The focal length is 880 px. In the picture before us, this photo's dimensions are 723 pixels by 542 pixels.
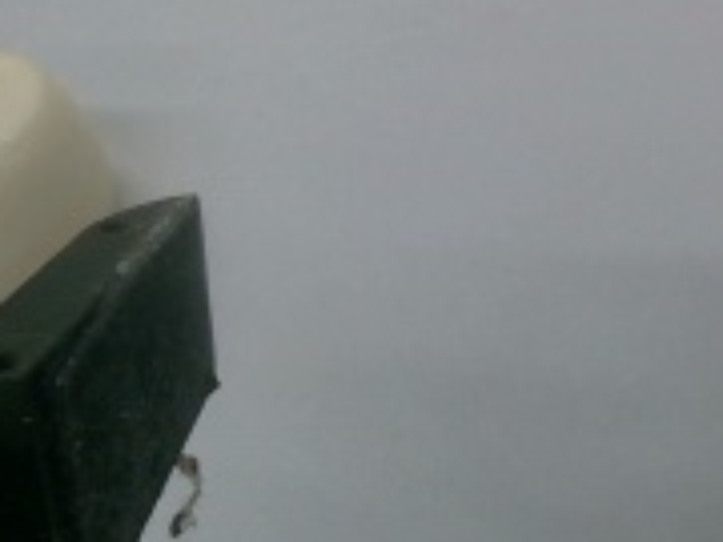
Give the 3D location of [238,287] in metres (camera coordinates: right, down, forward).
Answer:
(-0.023, 0.003, 0.175)

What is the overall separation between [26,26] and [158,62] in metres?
0.064

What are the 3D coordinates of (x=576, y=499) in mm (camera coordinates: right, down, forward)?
(31, 33, 127)

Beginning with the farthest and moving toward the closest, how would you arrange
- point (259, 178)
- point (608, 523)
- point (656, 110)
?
point (259, 178) > point (656, 110) > point (608, 523)

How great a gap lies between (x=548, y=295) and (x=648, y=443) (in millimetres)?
33

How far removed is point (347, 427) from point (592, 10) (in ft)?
0.389

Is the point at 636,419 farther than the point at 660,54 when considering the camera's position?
No

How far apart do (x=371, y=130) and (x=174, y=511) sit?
0.297 feet

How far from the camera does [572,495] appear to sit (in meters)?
0.127

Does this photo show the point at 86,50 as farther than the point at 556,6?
Yes

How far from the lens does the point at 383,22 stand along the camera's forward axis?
223 millimetres

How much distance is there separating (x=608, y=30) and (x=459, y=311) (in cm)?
8.4

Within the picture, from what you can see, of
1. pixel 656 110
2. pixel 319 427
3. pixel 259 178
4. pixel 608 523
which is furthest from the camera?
pixel 259 178

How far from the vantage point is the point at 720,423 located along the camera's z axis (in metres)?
0.127

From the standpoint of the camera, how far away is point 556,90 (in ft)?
0.609

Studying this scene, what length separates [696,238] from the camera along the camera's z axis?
0.149 metres

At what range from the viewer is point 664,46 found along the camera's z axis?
185 mm

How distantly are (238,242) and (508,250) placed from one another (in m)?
0.057

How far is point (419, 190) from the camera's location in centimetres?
17.7

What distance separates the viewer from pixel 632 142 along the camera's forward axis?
6.64 inches

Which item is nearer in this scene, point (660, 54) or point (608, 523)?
point (608, 523)

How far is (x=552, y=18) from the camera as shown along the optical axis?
20.3 centimetres

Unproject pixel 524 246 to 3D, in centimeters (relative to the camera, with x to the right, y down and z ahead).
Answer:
(3.0, -0.5, 16.0)
